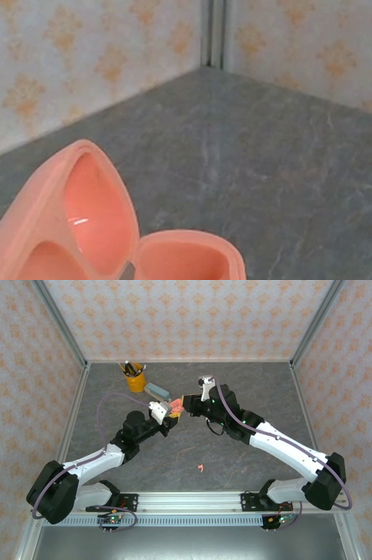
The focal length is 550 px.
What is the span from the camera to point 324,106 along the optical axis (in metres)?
0.718

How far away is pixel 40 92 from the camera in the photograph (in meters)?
0.663

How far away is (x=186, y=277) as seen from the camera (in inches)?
3.87

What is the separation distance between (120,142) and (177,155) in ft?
0.234

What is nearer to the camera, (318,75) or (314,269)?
(314,269)

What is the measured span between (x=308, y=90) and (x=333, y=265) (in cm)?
42.3

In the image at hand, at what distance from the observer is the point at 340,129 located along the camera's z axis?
65.5cm

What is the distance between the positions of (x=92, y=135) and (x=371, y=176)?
1.023ft

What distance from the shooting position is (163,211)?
0.501m

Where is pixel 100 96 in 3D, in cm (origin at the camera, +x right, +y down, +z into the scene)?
(-11.6, -5.7, 74.3)

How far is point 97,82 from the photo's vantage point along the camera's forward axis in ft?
2.400

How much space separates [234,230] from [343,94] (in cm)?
38.3

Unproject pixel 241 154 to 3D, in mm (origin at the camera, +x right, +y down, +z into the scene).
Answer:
(60, 17, 600)

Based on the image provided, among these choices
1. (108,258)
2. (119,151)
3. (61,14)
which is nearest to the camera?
(108,258)

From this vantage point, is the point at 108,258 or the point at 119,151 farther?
the point at 119,151

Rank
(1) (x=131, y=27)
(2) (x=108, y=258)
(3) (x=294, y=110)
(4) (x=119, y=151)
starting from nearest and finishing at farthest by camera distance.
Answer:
1. (2) (x=108, y=258)
2. (4) (x=119, y=151)
3. (3) (x=294, y=110)
4. (1) (x=131, y=27)

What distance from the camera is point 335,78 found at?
30.89 inches

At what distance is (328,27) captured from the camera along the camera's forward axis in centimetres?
76.7

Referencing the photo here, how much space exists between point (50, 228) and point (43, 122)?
0.627 m

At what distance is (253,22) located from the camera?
840mm

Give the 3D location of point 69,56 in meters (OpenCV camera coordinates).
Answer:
(-0.143, -0.102, 0.684)

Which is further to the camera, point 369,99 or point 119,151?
point 369,99

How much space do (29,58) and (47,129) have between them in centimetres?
9.3
